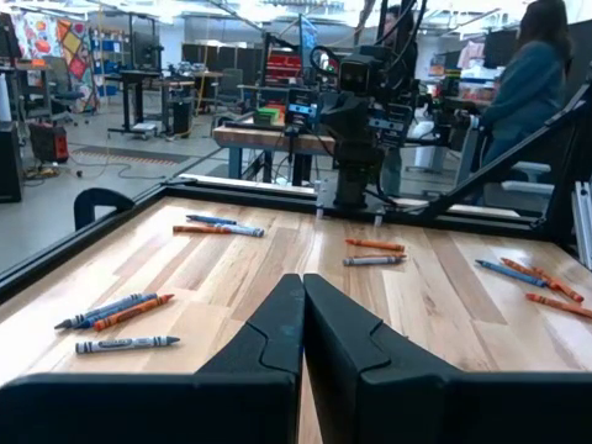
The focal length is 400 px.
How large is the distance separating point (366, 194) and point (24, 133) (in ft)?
16.054

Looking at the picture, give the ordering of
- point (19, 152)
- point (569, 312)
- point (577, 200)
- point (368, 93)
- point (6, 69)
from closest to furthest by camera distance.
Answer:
point (569, 312)
point (368, 93)
point (577, 200)
point (19, 152)
point (6, 69)

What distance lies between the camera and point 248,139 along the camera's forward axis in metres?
1.820

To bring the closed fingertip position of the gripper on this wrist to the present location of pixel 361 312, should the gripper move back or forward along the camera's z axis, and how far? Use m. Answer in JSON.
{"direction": "back", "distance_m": 0.028}

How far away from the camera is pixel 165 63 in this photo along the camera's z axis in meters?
4.938

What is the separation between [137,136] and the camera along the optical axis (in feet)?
17.887

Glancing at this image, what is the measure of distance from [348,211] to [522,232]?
0.314 meters

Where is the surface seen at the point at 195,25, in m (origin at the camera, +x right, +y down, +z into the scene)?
(-1.220, -2.376, 4.747)

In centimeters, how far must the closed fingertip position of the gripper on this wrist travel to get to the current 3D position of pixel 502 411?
7.6

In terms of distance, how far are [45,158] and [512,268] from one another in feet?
16.042

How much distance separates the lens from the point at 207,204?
0.770m

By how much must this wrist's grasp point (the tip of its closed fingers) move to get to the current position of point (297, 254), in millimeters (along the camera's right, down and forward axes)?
(-1, 28, 481)

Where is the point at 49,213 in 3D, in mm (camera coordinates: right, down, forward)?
(-1962, -64, 3036)

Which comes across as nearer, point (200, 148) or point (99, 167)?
point (99, 167)

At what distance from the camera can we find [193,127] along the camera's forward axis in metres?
5.540

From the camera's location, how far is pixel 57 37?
14.433ft

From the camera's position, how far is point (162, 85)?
5018 millimetres

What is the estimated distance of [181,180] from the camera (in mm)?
848

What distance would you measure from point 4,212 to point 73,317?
130.05 inches

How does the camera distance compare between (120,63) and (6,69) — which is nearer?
(6,69)

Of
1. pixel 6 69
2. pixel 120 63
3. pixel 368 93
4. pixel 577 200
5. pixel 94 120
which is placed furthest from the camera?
pixel 94 120

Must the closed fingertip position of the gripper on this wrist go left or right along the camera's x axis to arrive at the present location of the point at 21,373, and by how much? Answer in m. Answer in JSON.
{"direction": "left", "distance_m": 0.232}

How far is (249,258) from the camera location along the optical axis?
1.858 ft

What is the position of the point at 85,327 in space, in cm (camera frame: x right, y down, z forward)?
(-20.8, 10.4, 37.9)

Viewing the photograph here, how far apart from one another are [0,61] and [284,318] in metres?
5.265

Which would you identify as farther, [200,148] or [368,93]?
[200,148]

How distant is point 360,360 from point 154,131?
5800 mm
